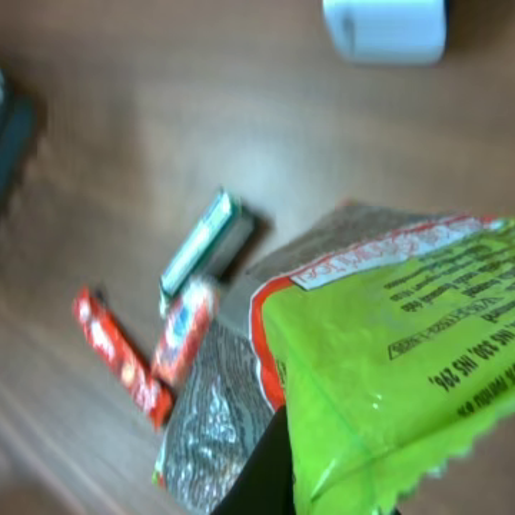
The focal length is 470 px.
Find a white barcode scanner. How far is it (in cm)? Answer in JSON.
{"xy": [386, 30], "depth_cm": 33.7}
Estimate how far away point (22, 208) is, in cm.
51.7
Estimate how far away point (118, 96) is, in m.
0.492
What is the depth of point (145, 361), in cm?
40.0
